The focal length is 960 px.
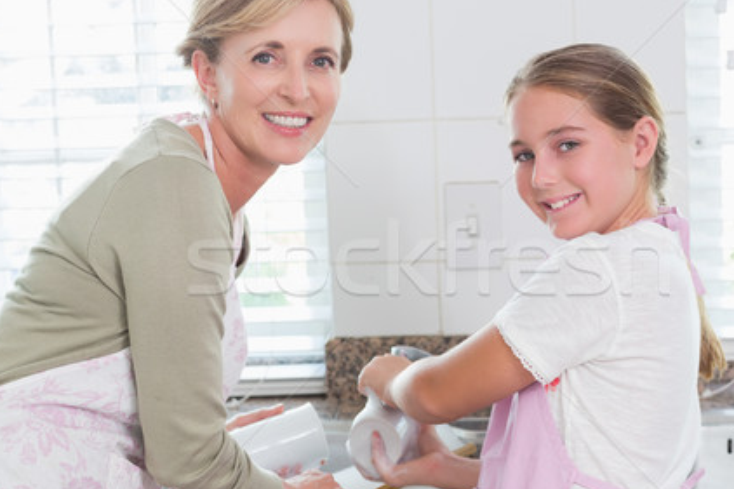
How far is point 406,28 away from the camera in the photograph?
1.63 m

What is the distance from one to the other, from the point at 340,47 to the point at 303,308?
75cm

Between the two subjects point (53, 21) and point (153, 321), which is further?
point (53, 21)

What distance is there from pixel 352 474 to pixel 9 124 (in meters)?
0.97

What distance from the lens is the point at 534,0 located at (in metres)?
1.60

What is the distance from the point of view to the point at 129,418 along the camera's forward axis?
99 centimetres

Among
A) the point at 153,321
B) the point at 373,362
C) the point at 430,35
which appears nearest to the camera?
the point at 153,321

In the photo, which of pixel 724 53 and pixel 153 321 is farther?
pixel 724 53

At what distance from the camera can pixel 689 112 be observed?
5.54ft

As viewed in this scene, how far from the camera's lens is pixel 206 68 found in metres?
1.07

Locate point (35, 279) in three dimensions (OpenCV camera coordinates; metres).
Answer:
(-0.32, 0.03, 0.95)

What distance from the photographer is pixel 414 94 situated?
64.4 inches

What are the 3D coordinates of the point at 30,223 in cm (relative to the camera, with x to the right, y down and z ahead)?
(-62, -4, 183)

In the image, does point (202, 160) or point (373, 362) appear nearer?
point (202, 160)

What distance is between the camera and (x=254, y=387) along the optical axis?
5.83 ft

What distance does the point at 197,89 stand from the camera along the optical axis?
1.10m

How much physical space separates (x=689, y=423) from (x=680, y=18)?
852mm

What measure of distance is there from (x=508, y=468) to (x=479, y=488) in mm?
86

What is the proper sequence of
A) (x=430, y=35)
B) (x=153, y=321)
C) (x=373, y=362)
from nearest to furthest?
(x=153, y=321) → (x=373, y=362) → (x=430, y=35)

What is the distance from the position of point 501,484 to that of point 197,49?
0.57m

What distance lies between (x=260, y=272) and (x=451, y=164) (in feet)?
1.35

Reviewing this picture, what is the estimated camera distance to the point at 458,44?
1622 mm

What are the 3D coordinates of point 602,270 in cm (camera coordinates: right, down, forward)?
(23, 3, 91)
